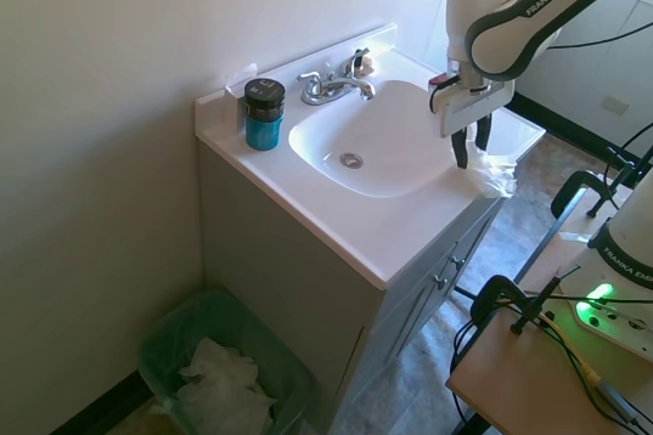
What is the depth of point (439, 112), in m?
0.812
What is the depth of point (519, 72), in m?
0.670
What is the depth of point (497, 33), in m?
0.653
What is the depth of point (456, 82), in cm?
82.1
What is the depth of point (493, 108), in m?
0.884
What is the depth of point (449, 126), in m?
0.833
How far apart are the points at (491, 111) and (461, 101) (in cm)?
9.4
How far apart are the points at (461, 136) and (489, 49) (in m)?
0.236
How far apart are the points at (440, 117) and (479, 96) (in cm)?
9.8
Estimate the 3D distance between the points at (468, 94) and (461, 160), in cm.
13.9
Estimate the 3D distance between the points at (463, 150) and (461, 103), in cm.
9.9
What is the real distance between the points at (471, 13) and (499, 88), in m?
0.182
